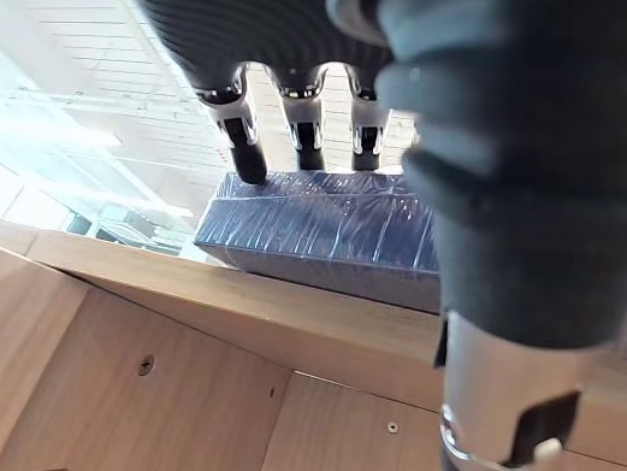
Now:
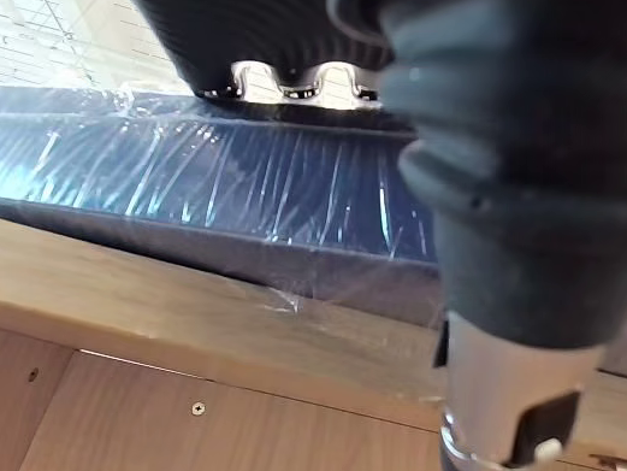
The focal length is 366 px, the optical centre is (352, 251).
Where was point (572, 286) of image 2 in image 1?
on the gripper
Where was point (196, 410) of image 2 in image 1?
[391, 428]
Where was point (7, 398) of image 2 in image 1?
[259, 410]
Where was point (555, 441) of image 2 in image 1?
on the gripper
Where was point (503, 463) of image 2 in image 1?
on the gripper
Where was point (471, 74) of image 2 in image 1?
on the gripper
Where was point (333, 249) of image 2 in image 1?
moved
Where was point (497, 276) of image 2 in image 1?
on the gripper
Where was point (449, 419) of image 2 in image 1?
on the gripper
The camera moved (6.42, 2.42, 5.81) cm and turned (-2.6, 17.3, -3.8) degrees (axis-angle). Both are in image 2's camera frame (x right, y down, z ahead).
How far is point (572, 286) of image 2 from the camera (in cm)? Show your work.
In image 1: it moves with the camera, so can't triangulate
Depth ≈ 5.4 cm
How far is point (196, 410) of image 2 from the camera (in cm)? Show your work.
In image 1: (391, 428)
Lens distortion: small
Without the rotation = (391, 428) rotated by (2.6, -17.3, 3.8) degrees = (268, 409)
Disparity in x = 268 − 196 = 72 px
Pixels from centre = 268 − 352 = -84 px
Depth = (focal length × move right − pixels from centre × move ahead) / disparity = (366 × 6.42 − (-84) × 5.81) / 72 = (2349.72 − (-488.04)) / 72 = 2837.76 / 72 = 39.4 cm
